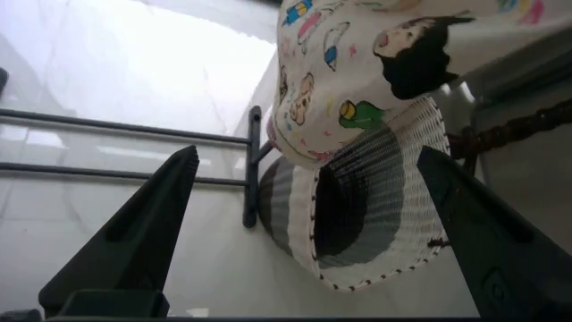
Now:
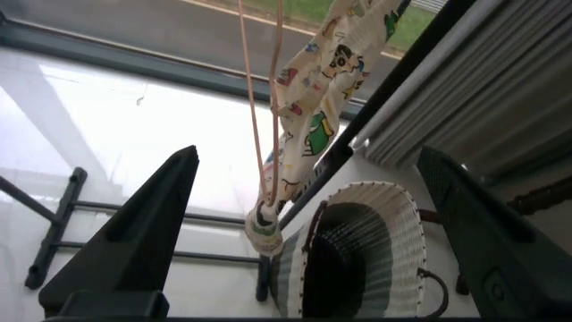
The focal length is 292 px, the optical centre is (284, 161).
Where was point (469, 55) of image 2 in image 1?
out of view
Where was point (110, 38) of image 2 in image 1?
out of view
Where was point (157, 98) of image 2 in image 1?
out of view
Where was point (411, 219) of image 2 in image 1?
[433, 130]
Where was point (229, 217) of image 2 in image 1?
[208, 133]
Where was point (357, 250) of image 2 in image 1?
[357, 170]
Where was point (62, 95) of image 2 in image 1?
out of view
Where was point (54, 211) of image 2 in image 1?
out of view
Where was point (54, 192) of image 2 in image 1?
out of view
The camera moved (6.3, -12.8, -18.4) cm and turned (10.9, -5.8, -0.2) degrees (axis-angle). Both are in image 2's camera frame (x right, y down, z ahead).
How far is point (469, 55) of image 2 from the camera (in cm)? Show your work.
Match in image 1: out of view, so can't triangulate
Estimated depth ≈ 97.0 cm
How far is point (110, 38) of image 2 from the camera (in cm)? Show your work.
Match in image 1: out of view, so can't triangulate
Estimated depth ≈ 117.0 cm
